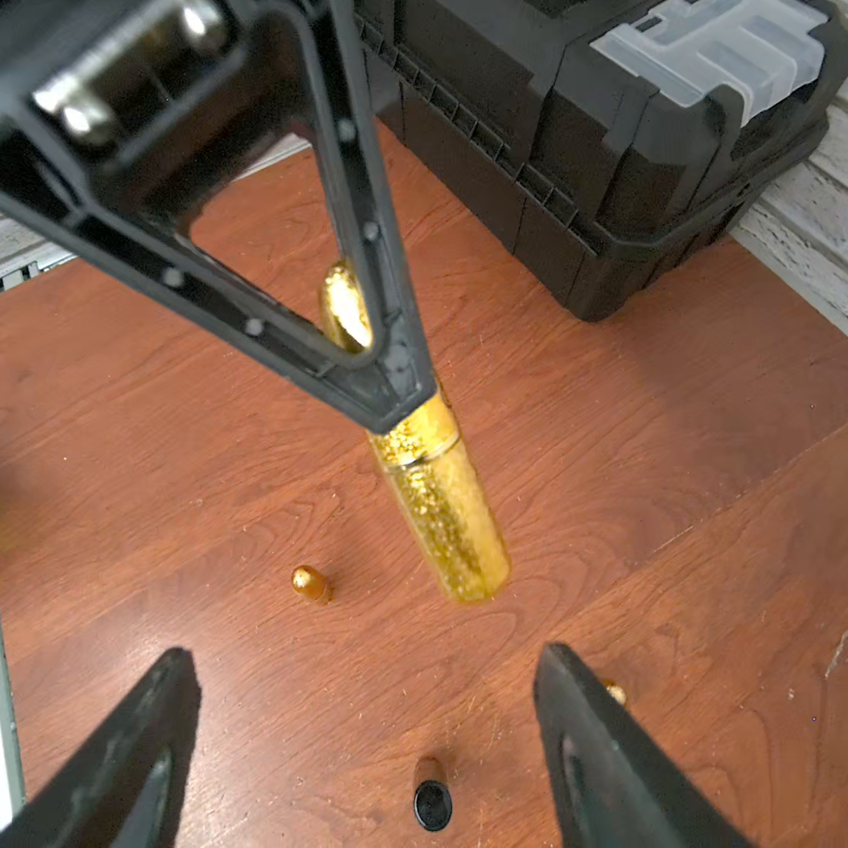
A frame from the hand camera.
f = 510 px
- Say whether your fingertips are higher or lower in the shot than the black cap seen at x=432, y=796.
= higher
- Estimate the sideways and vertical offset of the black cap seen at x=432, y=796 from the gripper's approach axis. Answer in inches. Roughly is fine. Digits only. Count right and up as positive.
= (1, -8)
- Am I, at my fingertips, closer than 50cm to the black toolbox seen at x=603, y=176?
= yep
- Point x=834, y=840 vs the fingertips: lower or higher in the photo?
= lower
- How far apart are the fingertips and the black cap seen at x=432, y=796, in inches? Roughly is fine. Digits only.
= 9
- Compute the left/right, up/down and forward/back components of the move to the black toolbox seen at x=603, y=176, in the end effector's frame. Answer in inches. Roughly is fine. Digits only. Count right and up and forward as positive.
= (6, 2, 12)
